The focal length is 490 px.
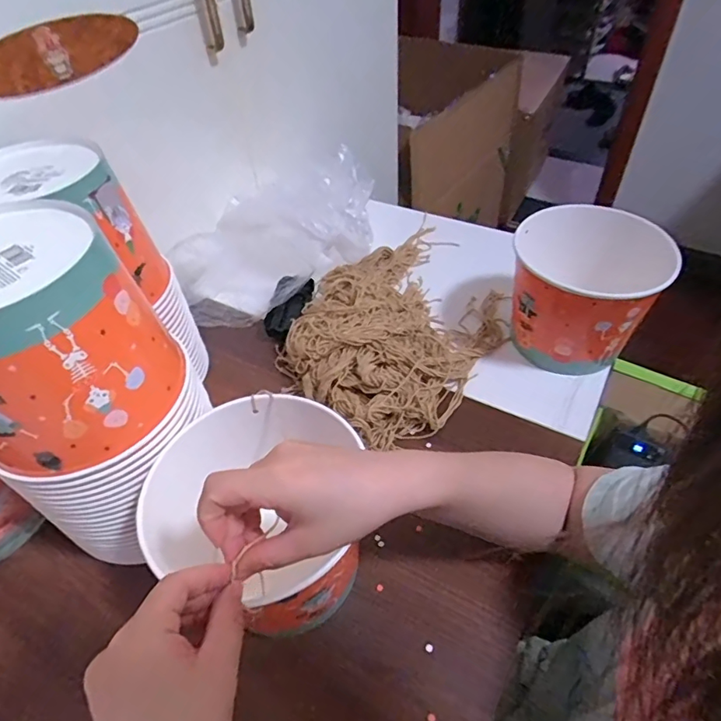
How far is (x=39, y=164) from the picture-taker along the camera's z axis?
45.2 centimetres

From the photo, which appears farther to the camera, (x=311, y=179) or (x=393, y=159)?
(x=393, y=159)

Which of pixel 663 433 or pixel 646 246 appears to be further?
pixel 663 433

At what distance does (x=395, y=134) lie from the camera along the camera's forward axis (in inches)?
45.18

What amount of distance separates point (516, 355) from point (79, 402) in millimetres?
488

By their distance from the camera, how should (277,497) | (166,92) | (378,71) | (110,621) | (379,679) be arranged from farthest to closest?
(378,71)
(166,92)
(110,621)
(379,679)
(277,497)

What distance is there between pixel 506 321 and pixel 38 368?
1.763ft

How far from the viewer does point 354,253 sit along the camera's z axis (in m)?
0.698

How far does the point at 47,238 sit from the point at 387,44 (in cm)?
86.7

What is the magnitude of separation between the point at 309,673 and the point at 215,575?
0.548 feet

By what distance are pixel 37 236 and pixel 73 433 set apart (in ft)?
0.443

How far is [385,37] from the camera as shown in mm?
959

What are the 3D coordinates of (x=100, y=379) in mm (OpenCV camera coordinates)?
(-170, 12, 323)

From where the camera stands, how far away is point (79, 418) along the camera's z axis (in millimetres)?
326

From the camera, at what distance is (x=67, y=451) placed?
0.334m

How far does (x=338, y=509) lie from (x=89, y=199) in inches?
13.50

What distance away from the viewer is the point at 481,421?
0.553 m

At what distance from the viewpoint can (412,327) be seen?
2.014ft

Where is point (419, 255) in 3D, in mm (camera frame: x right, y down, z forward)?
(94, -165, 774)

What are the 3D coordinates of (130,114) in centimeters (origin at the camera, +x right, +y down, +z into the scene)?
(-33.4, -35.7, 71.7)

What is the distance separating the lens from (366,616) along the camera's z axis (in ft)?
1.351

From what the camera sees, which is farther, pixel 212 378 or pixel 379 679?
pixel 212 378

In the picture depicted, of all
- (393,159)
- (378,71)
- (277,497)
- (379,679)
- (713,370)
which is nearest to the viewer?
(277,497)
